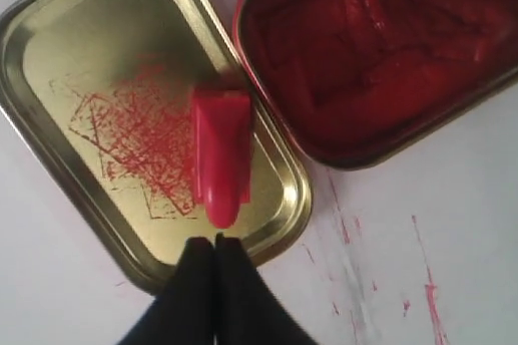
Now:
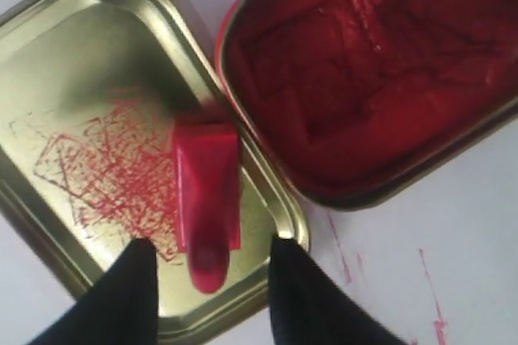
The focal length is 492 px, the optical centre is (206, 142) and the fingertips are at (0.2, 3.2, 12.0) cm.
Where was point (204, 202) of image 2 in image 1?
[219, 159]
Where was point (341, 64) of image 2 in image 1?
[344, 39]
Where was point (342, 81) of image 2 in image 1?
[344, 54]
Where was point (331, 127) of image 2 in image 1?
[334, 96]
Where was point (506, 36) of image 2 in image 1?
[493, 19]
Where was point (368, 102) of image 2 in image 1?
[367, 75]
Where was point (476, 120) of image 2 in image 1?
[465, 94]
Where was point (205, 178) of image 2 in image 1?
[221, 136]
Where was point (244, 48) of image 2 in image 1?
[258, 22]
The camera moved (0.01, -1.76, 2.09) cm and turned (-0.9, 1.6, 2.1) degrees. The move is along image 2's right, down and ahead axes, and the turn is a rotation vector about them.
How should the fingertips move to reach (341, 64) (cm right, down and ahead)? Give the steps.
Match in image 1: (344, 39)
Lens distortion: small
Corrected for the turn = (344, 39) rotated by (0.9, -1.6, -2.1) degrees = (326, 27)
Disparity in y = 27 − 64 = -37 px
Pixels from centre = 27 − 142 = -115 px
Depth = (focal length × move down − pixels from centre × move ahead) / disparity = (492 × (-1.76) − (-115) × 2.09) / (-37) = (-865.92 − (-240.35)) / (-37) = -625.57 / (-37) = 16.9 cm
Right of the camera = (x − centre x) × depth / focal length = (341 − 206) × 16.9 / 492 = 4.6 cm
Down from the camera = (y − centre y) × depth / focal length = (64 − 142) × 16.9 / 492 = -2.7 cm
From the fingertips = (right, down, depth) − fingertips = (4.6, -2.7, 16.9) − (0.2, 3.2, 12.0) = (4.4, -5.9, 4.9) cm
Is that point where the fingertips would close? no
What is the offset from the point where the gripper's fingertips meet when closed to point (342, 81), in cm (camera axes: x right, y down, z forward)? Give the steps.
Match in image 1: (344, 54)
Lens distortion: small
Corrected for the turn = (344, 54) rotated by (0.9, -1.6, -2.1) degrees = (326, 42)
Disparity in y = 42 − 81 = -39 px
Pixels from centre = 42 − 142 = -100 px
Depth = (focal length × move down − pixels from centre × move ahead) / disparity = (492 × (-1.76) − (-100) × 2.09) / (-39) = (-865.92 − (-209)) / (-39) = -656.92 / (-39) = 16.8 cm
Right of the camera = (x − centre x) × depth / focal length = (342 − 206) × 16.8 / 492 = 4.6 cm
Down from the camera = (y − centre y) × depth / focal length = (81 − 142) × 16.8 / 492 = -2.1 cm
From the fingertips = (right, down, depth) − fingertips = (4.6, -2.1, 16.8) − (0.2, 3.2, 12.0) = (4.4, -5.3, 4.8) cm
Is that point where the fingertips would close? no
